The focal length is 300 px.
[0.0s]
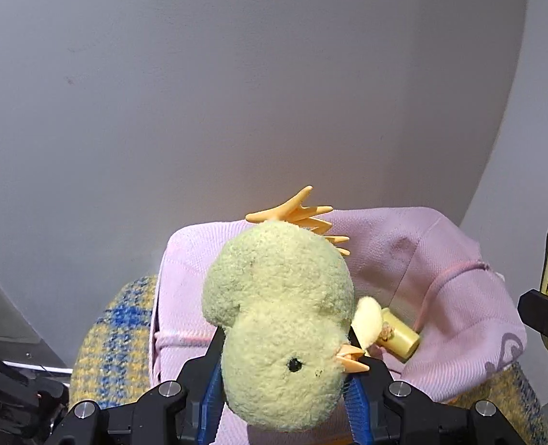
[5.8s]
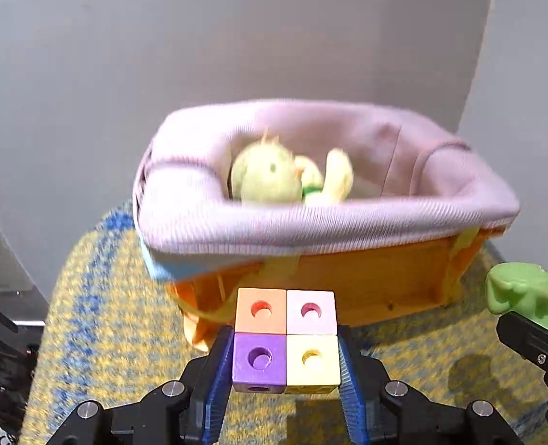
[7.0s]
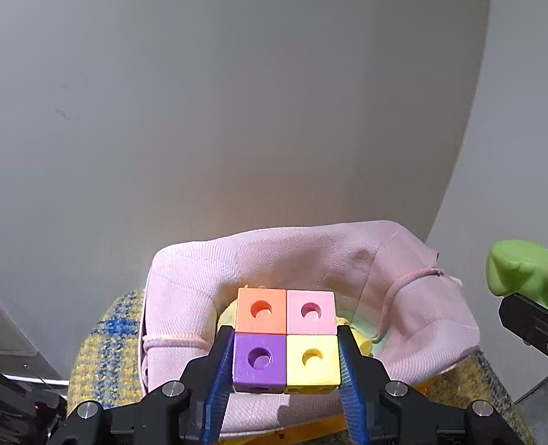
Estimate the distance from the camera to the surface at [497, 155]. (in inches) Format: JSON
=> {"result_in": 13.8}
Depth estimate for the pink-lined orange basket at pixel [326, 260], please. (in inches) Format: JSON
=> {"result_in": 12.9}
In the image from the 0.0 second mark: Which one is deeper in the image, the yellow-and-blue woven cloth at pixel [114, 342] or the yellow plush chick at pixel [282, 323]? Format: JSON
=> {"result": "yellow-and-blue woven cloth"}
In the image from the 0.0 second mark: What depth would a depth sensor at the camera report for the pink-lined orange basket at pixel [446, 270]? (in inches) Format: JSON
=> {"result_in": 9.3}
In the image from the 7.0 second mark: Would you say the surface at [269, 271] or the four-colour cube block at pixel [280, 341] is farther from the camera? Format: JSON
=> {"result": "surface at [269, 271]"}
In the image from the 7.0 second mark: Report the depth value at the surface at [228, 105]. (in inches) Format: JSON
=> {"result_in": 13.1}
